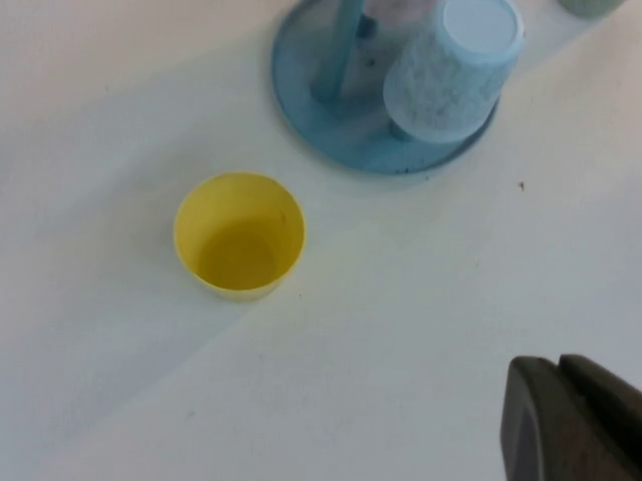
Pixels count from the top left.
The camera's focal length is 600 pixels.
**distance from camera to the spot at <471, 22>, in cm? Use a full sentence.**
From where the picture was taken, the spot at <471, 22> is about 35.6 centimeters away.

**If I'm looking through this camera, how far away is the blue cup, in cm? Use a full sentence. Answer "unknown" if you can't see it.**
The z-distance from the camera to the blue cup is 36.5 centimeters.

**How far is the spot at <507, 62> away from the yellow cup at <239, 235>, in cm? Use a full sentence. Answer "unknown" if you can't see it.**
Measured in 3D, the distance from the spot at <507, 62> to the yellow cup at <239, 235> is 21.5 centimeters.

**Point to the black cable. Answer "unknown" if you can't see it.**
unknown

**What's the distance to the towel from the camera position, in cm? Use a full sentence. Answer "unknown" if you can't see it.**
unknown

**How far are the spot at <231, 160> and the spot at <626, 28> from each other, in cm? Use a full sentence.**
A straight line from the spot at <231, 160> to the spot at <626, 28> would be 37.4 centimeters long.

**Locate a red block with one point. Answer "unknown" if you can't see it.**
unknown

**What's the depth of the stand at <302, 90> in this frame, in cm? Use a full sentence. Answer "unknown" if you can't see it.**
The camera's distance to the stand at <302, 90> comes out to 49.7 centimeters.

